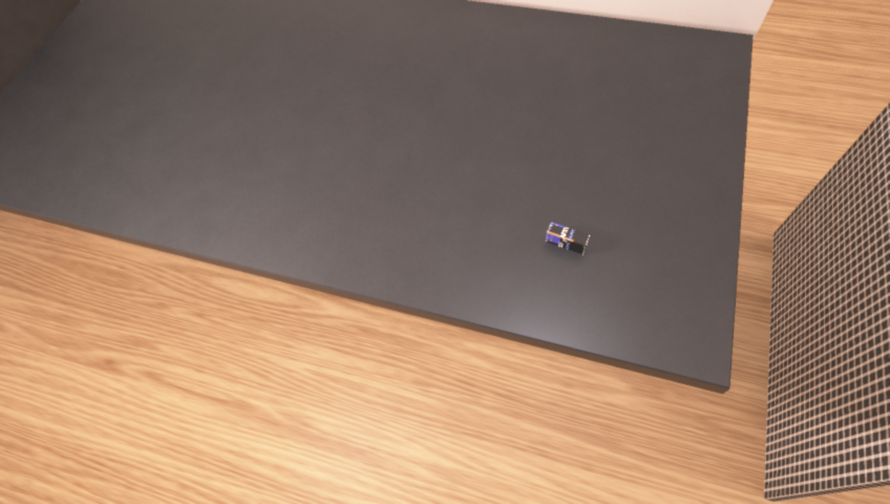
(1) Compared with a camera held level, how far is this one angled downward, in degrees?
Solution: 62°
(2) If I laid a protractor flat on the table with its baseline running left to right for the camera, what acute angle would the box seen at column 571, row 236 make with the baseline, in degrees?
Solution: 26°
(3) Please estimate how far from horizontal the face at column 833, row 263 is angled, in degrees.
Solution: 90°
